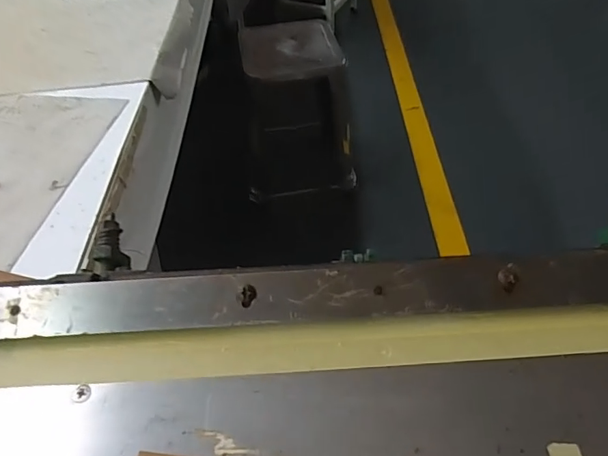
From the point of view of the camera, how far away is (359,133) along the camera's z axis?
2.255 meters

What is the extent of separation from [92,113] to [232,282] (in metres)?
0.534

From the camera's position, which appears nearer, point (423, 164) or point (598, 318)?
point (598, 318)

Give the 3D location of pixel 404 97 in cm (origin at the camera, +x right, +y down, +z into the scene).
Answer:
(44.1, -57.7, 215.0)

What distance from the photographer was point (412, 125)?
6.411ft

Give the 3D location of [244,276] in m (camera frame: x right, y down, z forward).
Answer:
(-0.042, 0.034, 0.347)

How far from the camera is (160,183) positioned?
0.827 m

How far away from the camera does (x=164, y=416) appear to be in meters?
0.305

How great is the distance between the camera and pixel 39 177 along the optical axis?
646mm

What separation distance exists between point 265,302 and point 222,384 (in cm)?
6.1

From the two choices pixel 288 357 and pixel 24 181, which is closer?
pixel 288 357

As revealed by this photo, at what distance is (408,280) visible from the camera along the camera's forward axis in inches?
13.37

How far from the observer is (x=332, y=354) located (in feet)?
1.091

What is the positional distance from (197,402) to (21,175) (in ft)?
1.635

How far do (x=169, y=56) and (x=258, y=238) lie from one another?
1019mm

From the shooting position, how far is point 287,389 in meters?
0.319

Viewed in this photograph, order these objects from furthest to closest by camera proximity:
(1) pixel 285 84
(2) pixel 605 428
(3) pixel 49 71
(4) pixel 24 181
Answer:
1. (1) pixel 285 84
2. (3) pixel 49 71
3. (4) pixel 24 181
4. (2) pixel 605 428

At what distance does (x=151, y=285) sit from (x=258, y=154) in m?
1.484

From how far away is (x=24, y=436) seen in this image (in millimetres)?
302

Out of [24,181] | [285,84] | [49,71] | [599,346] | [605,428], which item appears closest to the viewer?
[605,428]

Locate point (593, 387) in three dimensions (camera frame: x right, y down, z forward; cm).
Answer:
(18.3, 10.1, 30.9)

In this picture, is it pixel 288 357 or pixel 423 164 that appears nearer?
pixel 288 357

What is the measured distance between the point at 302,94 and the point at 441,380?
5.121 ft
